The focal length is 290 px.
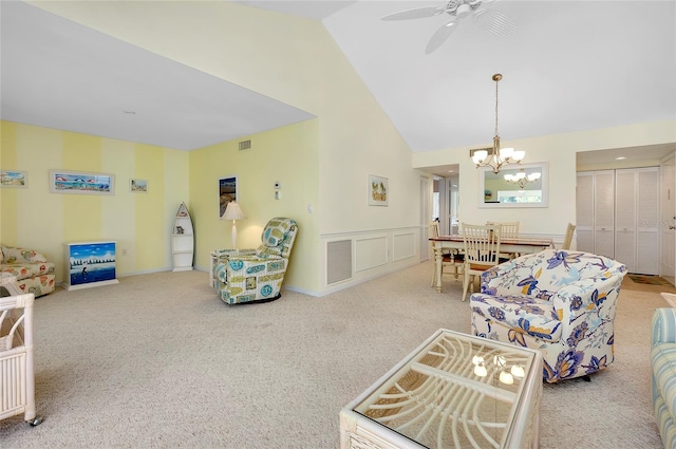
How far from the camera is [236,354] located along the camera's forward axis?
2.38 meters

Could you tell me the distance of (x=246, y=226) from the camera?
502 cm

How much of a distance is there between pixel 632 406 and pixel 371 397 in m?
1.76

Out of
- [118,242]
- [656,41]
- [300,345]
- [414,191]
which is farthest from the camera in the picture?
[414,191]

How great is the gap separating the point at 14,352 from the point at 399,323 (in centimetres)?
278

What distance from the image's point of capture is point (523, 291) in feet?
8.22

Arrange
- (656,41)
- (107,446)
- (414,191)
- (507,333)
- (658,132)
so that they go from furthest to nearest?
1. (414,191)
2. (658,132)
3. (656,41)
4. (507,333)
5. (107,446)

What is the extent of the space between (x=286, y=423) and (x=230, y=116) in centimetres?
373

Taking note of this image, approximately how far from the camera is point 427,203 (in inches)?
275

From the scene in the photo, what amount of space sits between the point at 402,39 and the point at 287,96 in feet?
5.84

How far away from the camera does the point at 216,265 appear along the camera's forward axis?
4039 mm

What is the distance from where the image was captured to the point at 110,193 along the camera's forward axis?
16.8 feet

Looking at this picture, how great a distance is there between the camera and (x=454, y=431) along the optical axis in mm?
1014

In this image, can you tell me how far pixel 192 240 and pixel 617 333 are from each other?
646cm

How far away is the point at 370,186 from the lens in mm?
5000

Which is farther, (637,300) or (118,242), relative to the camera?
(118,242)

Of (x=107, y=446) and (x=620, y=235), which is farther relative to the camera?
(x=620, y=235)

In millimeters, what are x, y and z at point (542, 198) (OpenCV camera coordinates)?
(3491, -451, 4988)

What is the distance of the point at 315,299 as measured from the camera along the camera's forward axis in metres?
3.91

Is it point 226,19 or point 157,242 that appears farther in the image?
point 157,242

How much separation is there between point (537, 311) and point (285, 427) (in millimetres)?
1756

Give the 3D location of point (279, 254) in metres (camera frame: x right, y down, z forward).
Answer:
(-0.80, 0.40, 3.98)

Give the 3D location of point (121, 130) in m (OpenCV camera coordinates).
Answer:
(-3.43, -1.49, 4.64)
